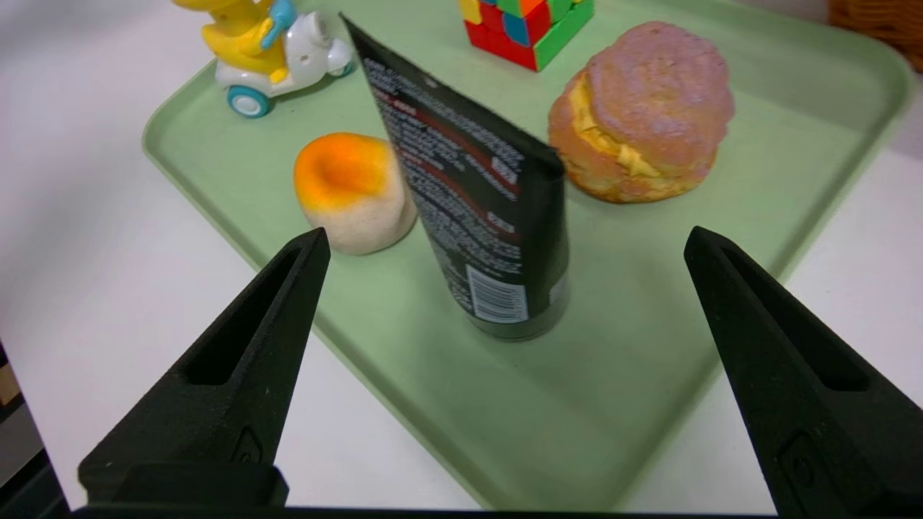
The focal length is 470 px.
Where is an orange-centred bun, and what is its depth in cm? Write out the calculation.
Pixel: (350, 191)
Edge pixels: (328, 134), (377, 251)
Size in the image = √((377 - 328)² + (251 - 134)²) = 127 px
Real size ≈ 6.2 cm
Distance = focal length · real size / size in the image = 470 · 6.2 / 127 = 22.9 cm
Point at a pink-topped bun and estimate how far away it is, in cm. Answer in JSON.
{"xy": [641, 116], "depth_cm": 18.1}
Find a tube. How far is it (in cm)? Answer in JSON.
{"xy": [483, 216], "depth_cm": 12.3}
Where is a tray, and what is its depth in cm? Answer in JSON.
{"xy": [577, 404], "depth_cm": 18.7}
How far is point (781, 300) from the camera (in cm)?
9.0
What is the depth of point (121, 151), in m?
0.346
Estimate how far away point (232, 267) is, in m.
0.268
